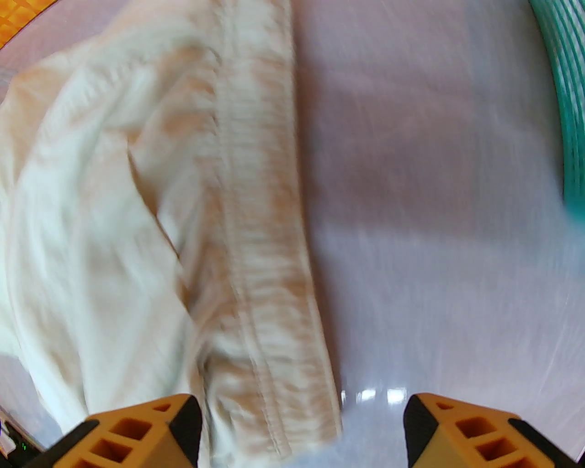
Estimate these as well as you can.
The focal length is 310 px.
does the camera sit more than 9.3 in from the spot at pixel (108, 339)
No.
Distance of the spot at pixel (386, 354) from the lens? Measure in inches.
7.2
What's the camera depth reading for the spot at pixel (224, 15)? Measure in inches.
6.8
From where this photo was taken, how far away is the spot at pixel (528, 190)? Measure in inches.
6.4
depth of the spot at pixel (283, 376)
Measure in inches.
6.9
